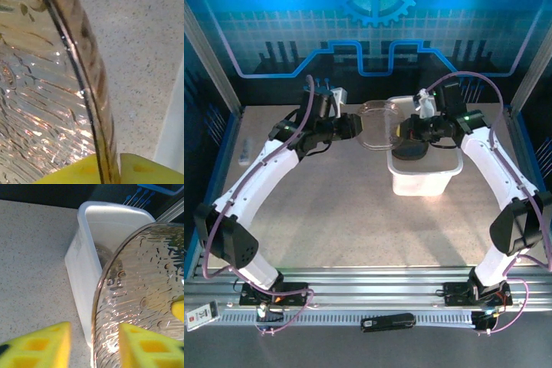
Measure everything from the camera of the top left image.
Can you see whether the spot at column 142, row 182 or the spot at column 162, row 32 is farther from the camera? Answer: the spot at column 162, row 32
What's the as-the-crow-flies distance from the spot at column 105, row 42 to the spot at column 162, row 32? Answer: 9.8 centimetres
does the spot at column 96, row 174 exceed 4 centimetres in distance from the camera Answer: yes
